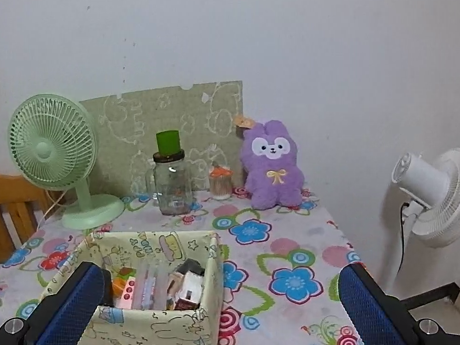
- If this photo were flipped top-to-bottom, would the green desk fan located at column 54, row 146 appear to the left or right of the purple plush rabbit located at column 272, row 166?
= left
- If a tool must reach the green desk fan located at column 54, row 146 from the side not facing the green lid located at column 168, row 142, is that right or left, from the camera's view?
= left
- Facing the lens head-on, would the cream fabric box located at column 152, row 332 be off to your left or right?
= right
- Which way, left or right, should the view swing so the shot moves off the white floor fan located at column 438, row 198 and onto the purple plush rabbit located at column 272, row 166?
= left
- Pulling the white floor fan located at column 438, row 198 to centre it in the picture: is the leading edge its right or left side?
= left
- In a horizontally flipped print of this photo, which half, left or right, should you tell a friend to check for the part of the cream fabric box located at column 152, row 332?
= right
